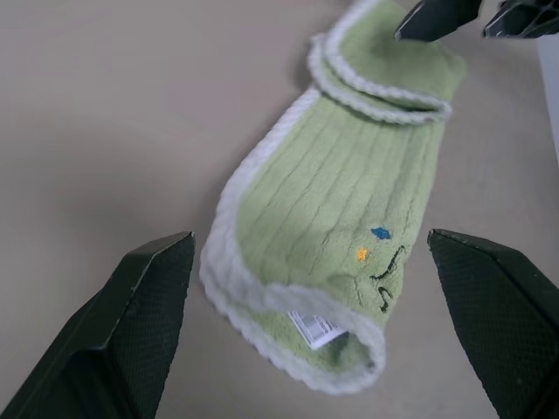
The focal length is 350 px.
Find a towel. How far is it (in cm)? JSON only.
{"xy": [319, 214], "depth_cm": 18.8}
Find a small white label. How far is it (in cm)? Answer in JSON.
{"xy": [317, 331], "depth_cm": 15.5}
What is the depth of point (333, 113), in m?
0.237
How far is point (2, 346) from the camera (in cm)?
13.3
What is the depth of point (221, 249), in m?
0.163
